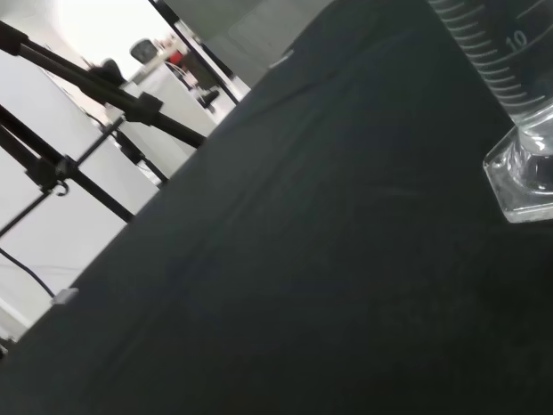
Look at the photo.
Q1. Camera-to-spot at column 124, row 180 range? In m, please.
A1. 2.65

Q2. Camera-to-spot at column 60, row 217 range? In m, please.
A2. 2.14

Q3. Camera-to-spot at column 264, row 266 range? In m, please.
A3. 0.29

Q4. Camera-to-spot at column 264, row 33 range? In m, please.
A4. 2.01

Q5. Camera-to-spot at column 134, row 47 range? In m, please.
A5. 5.54

